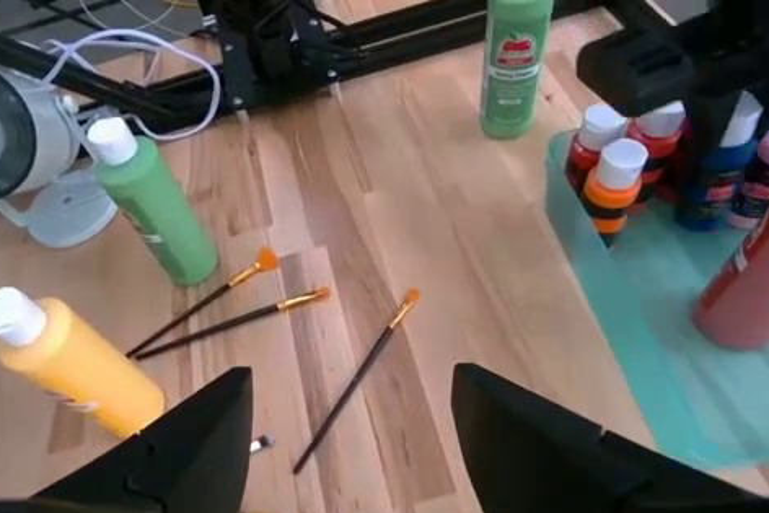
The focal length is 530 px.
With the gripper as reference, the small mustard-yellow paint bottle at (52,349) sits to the left.
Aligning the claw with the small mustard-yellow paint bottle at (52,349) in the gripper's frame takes 0.163 metres to the left and 0.083 metres down.
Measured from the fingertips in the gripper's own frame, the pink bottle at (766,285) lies 0.253 metres to the right, 0.047 metres down and 0.191 metres forward.
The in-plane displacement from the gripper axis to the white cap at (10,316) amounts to 0.179 metres to the left and 0.059 metres down.
